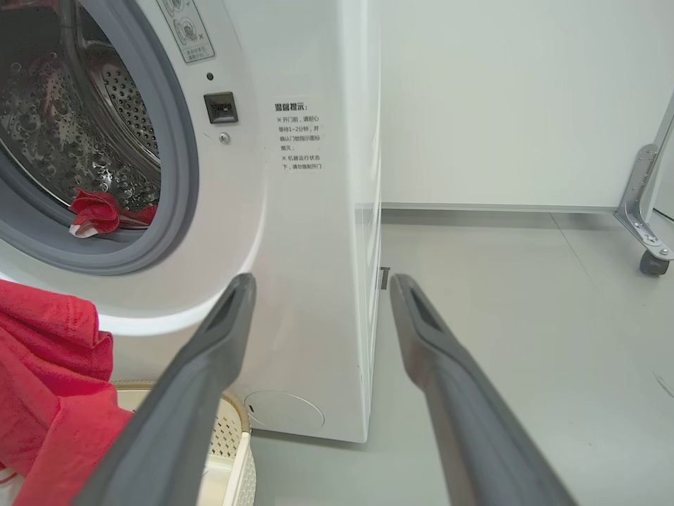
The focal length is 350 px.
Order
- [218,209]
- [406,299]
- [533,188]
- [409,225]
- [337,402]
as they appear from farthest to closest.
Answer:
[409,225]
[533,188]
[337,402]
[218,209]
[406,299]

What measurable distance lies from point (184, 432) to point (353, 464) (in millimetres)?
484

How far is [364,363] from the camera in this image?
1.296 ft

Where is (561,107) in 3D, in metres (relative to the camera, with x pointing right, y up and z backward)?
(0.457, 0.298, -0.751)

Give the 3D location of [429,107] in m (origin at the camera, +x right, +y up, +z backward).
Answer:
(0.198, 0.317, -0.789)

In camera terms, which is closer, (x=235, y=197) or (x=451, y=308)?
(x=235, y=197)

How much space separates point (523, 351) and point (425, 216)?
51.5cm

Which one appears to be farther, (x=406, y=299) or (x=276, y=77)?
(x=276, y=77)

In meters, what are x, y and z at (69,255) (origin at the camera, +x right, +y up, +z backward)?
(-0.295, -0.002, -0.354)

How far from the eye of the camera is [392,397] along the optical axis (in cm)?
55.3

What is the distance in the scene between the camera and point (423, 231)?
3.199 ft

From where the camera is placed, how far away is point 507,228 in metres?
0.965

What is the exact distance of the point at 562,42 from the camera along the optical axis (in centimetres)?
68.7

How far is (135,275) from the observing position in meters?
0.355

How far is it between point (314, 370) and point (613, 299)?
0.678 m

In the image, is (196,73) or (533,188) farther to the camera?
(533,188)

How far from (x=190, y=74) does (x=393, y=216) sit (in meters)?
0.861

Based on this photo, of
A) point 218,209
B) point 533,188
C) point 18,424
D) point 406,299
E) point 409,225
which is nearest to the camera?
point 406,299

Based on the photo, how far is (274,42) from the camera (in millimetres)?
209

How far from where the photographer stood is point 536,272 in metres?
0.806

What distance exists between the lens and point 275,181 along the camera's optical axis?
0.843ft

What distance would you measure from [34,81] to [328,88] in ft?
1.871

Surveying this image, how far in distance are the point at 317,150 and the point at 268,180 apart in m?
0.044
